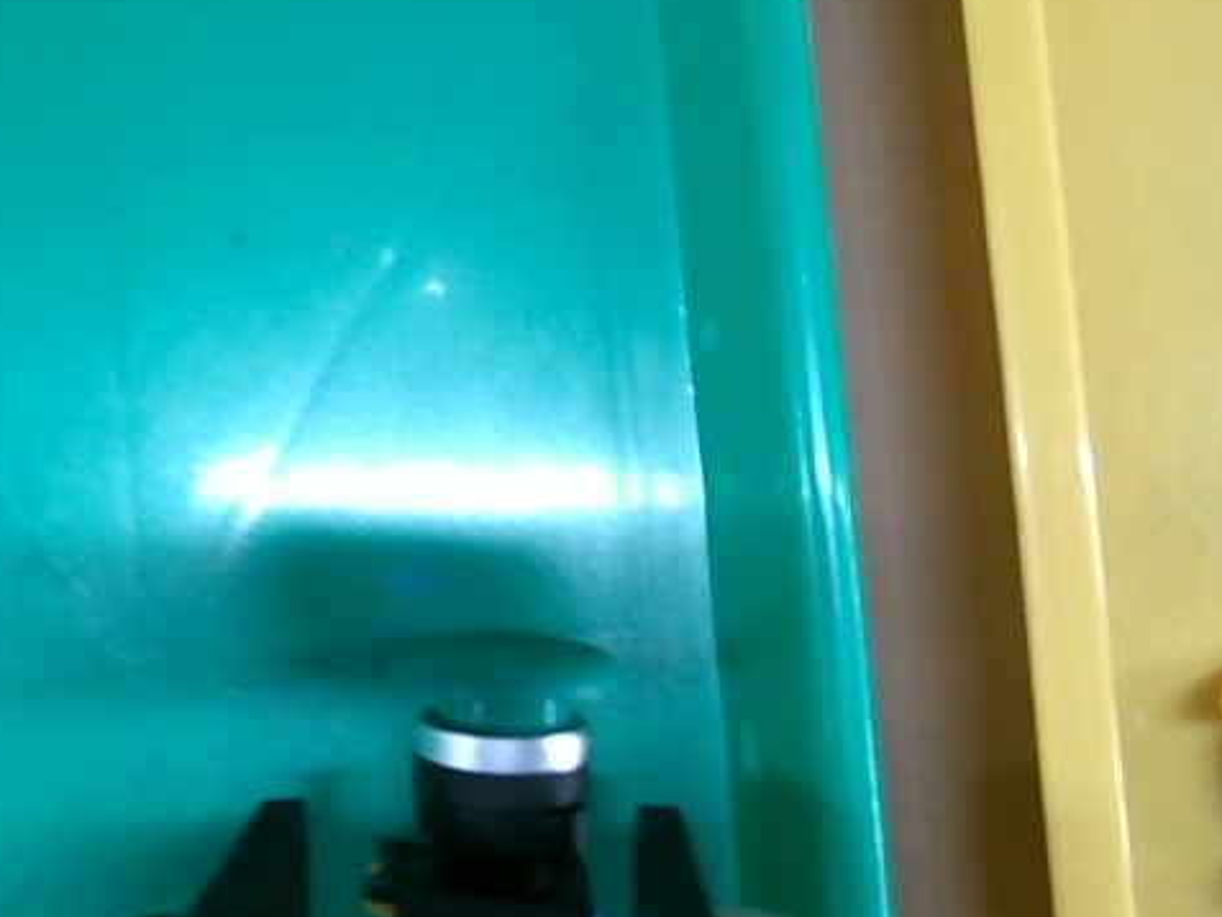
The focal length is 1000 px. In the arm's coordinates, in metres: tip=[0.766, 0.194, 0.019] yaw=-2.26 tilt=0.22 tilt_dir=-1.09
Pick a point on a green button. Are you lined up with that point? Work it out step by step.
Green button: pixel (498, 764)
Going straight down, the gripper lands at: (476, 859)
Offset right in the picture ≈ 0.003 m
Offset up in the picture ≈ 0.017 m
Picture right, in the arm's axes = (cos(yaw), sin(yaw)) = (cos(-2.26), sin(-2.26)) = (-0.636, -0.772)
Picture up, in the arm's axes = (-sin(yaw), cos(yaw)) = (0.772, -0.636)
Move = offset right × picture right + offset up × picture up = 0.003 × (-0.636, -0.772) + 0.017 × (0.772, -0.636) = (0.011, -0.013) m
Goal = tip + move = (0.766, 0.194) + (0.011, -0.013) = (0.777, 0.181) m
Length of the move = √(0.011² + (-0.013)²) = 0.017 m
Lined up (within 0.02 m)? 0.017 < 0.02, so yes
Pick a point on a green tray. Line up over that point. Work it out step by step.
Green tray: pixel (101, 265)
Going straight down, the gripper lands at: (476, 859)
Offset right in the picture ≈ -0.069 m
Offset up in the picture ≈ 0.105 m
Picture right, in the arm's axes = (cos(yaw), sin(yaw)) = (cos(-2.26), sin(-2.26)) = (-0.636, -0.772)
Picture up, in the arm's axes = (-sin(yaw), cos(yaw)) = (0.772, -0.636)
Move = offset right × picture right + offset up × picture up = -0.069 × (-0.636, -0.772) + 0.105 × (0.772, -0.636) = (0.125, -0.014) m
Goal = tip + move = (0.766, 0.194) + (0.125, -0.014) = (0.891, 0.180) m
Length of the move = √(0.125² + (-0.014)²) = 0.126 m
Already lined up (within 0.02 m)? 0.126 ≥ 0.02, so no
